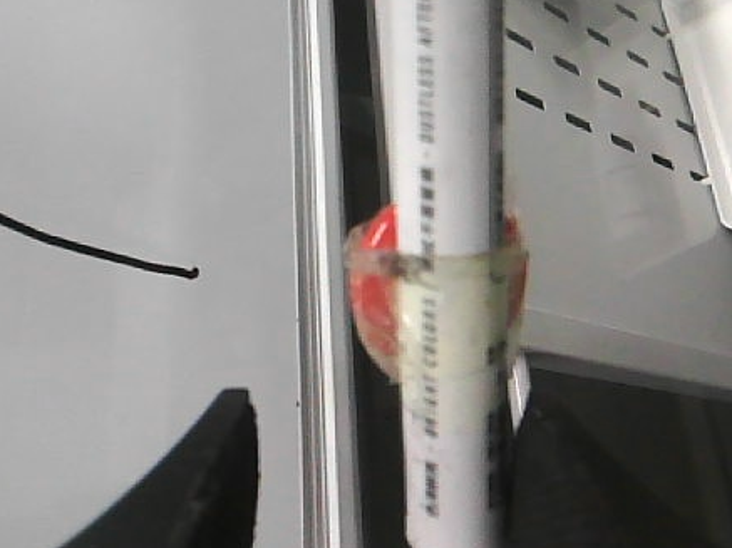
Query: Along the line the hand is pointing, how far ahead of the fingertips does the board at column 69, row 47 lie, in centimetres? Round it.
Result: It's 16 centimetres.
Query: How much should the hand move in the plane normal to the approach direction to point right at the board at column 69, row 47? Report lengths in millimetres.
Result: Move the gripper 94 millimetres to the left and 31 millimetres up.
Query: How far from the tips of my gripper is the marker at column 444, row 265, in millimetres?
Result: 34 millimetres, roughly.
